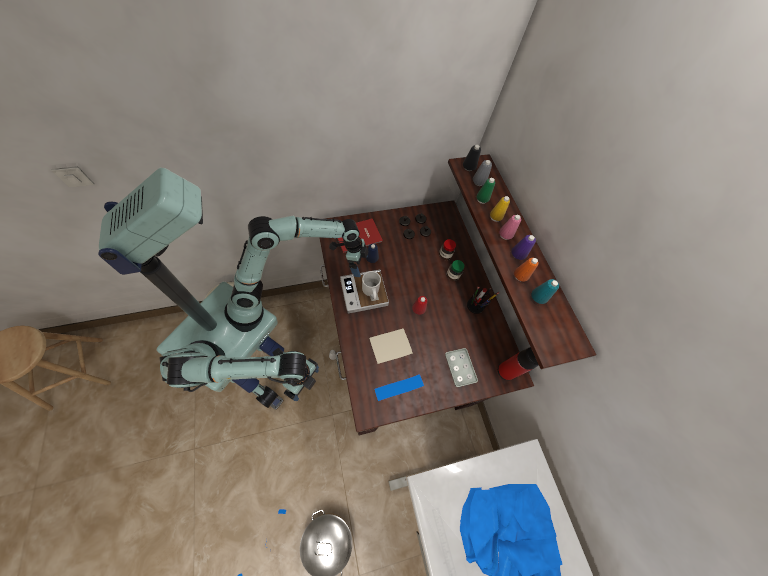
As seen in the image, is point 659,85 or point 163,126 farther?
point 163,126

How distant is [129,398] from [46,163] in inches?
56.22

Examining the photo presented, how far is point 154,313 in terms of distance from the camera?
2.178 metres

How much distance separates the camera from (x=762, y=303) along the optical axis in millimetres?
647

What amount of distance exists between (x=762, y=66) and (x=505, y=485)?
1345 millimetres

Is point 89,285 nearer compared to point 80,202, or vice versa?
point 80,202

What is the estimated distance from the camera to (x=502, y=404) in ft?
5.905

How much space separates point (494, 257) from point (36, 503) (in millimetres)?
2609

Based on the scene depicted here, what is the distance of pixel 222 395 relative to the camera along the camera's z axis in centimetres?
202.4

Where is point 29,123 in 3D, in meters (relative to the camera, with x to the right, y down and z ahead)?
(-1.110, -0.515, 1.022)

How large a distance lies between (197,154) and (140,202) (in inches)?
29.70

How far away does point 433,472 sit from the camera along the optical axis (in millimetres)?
1253

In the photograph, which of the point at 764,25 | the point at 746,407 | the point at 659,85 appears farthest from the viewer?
the point at 659,85

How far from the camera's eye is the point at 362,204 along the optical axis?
68.14 inches

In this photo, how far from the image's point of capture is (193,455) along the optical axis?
6.129 feet

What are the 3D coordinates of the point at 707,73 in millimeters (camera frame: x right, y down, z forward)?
(660, -438, 666)

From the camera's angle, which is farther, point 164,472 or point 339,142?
point 164,472

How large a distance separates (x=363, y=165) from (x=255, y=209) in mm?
563

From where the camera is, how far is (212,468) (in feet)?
6.059

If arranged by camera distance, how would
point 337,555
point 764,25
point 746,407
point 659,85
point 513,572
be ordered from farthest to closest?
point 337,555 > point 513,572 > point 659,85 > point 746,407 > point 764,25

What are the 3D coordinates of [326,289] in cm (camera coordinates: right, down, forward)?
(-42.4, 1.1, 240.7)

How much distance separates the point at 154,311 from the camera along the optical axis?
7.073 feet

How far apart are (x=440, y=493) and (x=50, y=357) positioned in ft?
8.090
